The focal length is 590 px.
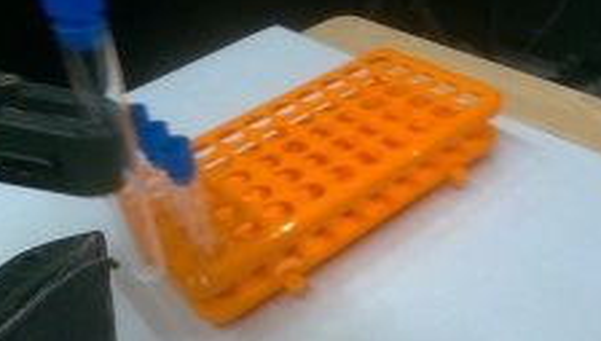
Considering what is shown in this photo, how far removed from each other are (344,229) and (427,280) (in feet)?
0.187

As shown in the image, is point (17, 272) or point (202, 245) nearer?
point (17, 272)

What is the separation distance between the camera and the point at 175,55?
127.2cm

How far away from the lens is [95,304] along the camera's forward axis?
8.2 centimetres

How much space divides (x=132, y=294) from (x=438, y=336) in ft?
0.610

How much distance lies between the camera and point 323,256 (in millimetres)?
336

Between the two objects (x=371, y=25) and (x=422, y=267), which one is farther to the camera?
(x=371, y=25)

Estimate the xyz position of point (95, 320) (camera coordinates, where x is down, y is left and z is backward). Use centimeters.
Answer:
(2.1, 2.9, -8.2)

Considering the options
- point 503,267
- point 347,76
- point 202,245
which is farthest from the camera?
point 347,76

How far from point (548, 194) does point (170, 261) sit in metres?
0.239

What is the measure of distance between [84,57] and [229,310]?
0.563 feet

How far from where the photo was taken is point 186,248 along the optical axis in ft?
1.021

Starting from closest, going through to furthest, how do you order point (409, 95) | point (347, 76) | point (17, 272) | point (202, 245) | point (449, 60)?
point (17, 272) → point (202, 245) → point (409, 95) → point (347, 76) → point (449, 60)

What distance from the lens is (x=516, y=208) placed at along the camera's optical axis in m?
0.363

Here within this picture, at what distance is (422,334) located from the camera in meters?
0.298

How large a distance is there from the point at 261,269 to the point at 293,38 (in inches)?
13.86

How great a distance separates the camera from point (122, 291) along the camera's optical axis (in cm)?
36.1

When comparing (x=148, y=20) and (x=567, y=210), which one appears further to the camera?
(x=148, y=20)

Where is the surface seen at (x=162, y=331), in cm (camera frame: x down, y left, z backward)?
(9.2, 7.8, -33.1)

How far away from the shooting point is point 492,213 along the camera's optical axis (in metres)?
0.364

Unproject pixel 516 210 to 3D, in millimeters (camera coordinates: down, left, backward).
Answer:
(26, -137, -362)

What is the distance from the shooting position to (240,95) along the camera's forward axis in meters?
0.540

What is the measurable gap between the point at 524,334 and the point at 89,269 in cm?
26.1
